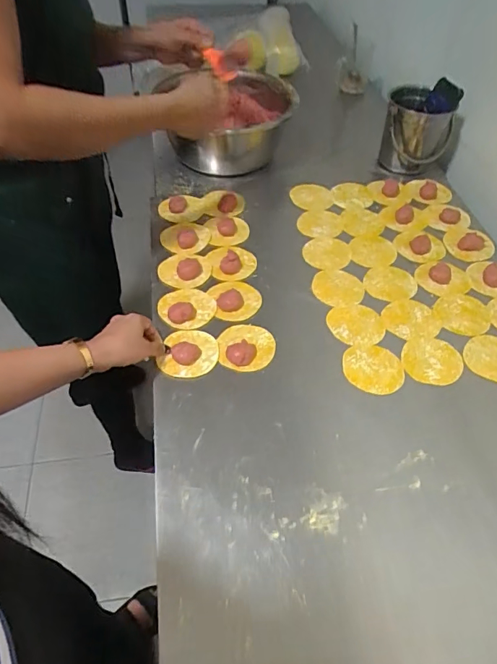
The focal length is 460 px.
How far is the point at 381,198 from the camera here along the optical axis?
2.769 feet

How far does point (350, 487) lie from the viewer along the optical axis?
52.8 centimetres

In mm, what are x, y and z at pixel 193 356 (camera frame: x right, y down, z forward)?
(-76, 34, 638)

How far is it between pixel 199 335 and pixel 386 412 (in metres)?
0.274

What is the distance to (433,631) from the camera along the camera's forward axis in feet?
1.450

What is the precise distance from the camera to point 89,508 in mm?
1255

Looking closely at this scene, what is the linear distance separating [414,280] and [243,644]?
55.0 cm

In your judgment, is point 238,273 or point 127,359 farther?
point 238,273

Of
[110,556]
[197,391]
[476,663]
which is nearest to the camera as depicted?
[476,663]

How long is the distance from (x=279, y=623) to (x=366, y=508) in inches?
5.87

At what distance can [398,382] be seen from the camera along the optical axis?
61.7 cm

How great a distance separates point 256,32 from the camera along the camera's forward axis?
3.101ft

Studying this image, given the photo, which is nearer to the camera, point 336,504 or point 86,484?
point 336,504

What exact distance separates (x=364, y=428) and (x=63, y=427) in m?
1.051

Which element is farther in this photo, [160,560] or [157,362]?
[157,362]

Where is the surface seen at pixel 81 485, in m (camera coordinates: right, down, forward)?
(-0.468, 0.429, 1.290)

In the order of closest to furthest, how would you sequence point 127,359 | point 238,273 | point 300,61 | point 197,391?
point 127,359 < point 197,391 < point 238,273 < point 300,61

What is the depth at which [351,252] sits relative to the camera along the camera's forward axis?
30.26 inches

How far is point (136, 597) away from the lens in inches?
43.07

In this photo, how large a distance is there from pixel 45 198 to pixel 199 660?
0.652 meters

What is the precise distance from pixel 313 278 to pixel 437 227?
252mm

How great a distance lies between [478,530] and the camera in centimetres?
49.7

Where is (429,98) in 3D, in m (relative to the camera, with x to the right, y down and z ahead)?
(0.321, -0.413, 0.817)
